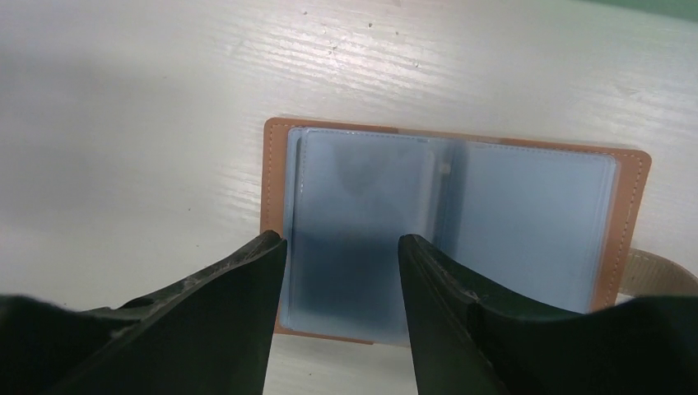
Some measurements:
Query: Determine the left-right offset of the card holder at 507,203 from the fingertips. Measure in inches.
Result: Something like 2.8 in to the right.
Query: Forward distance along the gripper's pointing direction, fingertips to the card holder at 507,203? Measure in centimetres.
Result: Around 1.3 cm to go.
